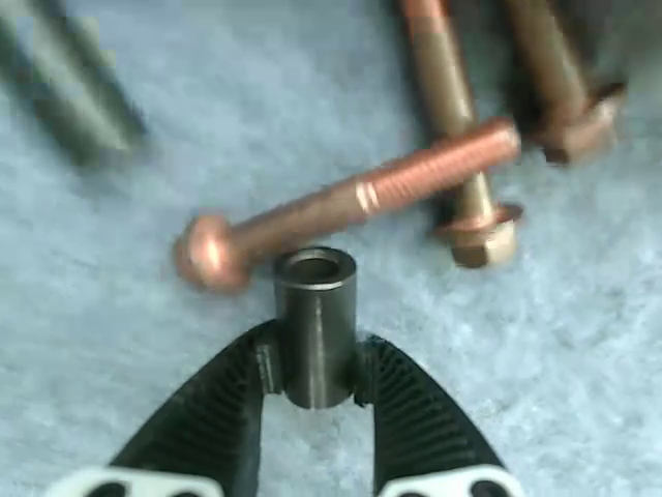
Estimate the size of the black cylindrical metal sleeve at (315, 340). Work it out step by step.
Physical span: about 3.9 cm
Opposite edges: (314, 247), (316, 408)
Span in the image = sqrt((316 - 314)^2 + (408 - 247)^2) = 161 px
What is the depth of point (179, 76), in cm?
10.1
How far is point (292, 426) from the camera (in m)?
0.14
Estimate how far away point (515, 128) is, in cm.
10.5
